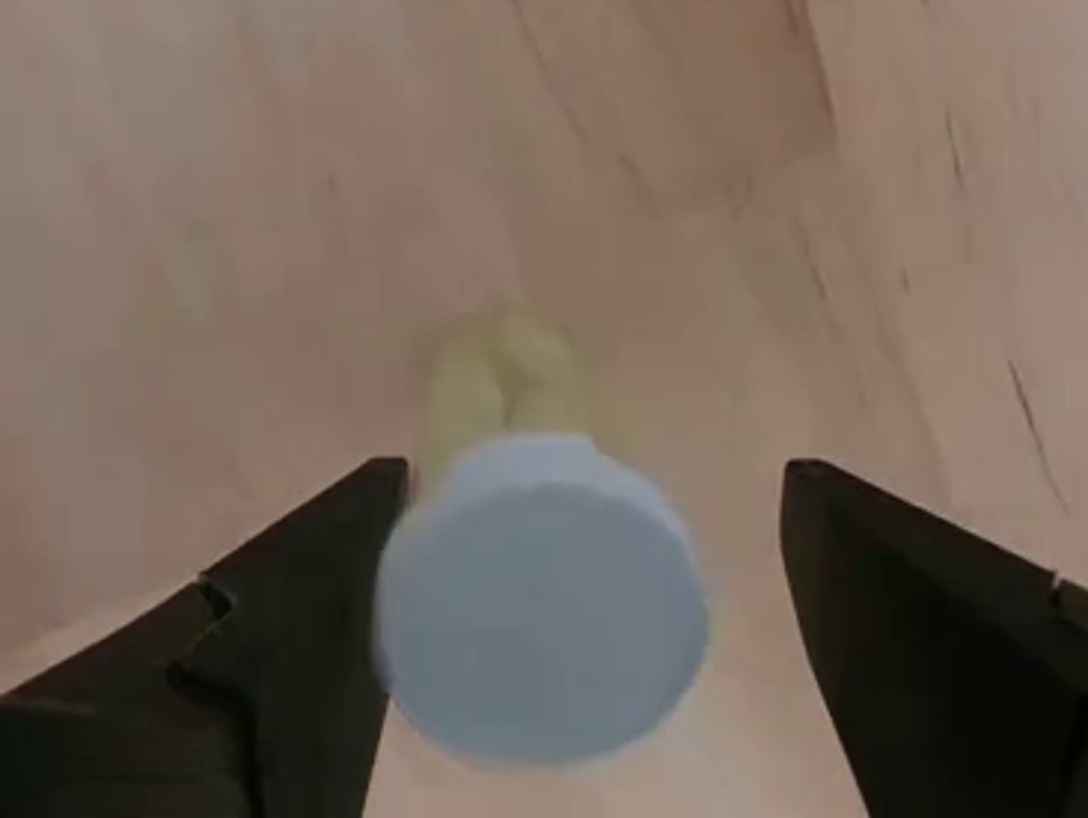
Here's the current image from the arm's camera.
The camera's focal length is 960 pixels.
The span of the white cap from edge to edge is 1.0 in.
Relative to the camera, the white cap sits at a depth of 2.8 in.
